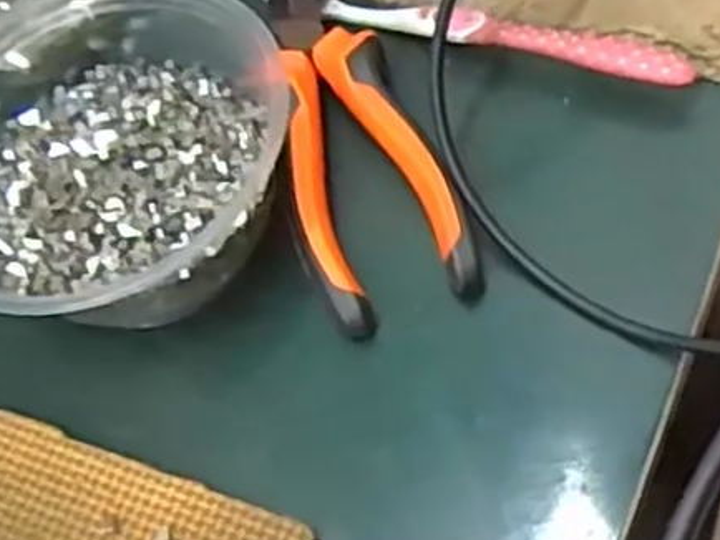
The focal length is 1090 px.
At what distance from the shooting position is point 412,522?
34.9cm

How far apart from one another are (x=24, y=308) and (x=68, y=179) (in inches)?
1.97

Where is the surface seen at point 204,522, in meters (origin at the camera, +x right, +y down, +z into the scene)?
(-0.049, 0.080, 0.357)

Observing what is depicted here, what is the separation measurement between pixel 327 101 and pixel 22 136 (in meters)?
0.112

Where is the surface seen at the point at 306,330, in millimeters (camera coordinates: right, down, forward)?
(-19, 21, 390)

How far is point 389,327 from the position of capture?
0.386 meters

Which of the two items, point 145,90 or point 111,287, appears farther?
point 145,90

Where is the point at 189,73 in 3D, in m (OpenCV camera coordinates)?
(-0.064, -0.075, 0.420)

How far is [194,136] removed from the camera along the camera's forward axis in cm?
39.1

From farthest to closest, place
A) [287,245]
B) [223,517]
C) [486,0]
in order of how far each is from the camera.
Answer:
1. [486,0]
2. [287,245]
3. [223,517]

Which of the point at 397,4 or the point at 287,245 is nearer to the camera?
the point at 287,245

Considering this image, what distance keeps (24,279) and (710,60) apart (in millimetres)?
258

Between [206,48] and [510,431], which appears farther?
[206,48]

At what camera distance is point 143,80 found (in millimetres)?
418

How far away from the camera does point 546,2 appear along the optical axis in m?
0.429

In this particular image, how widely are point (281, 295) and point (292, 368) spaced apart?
0.030 m

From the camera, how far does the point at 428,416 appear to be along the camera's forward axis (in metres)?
0.364

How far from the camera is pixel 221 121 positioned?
1.304 feet

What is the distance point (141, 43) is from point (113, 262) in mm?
104

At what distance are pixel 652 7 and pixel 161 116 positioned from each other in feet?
0.632

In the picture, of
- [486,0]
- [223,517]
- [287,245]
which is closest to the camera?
[223,517]

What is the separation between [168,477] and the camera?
1.217 feet

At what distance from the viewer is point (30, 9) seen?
0.472 meters
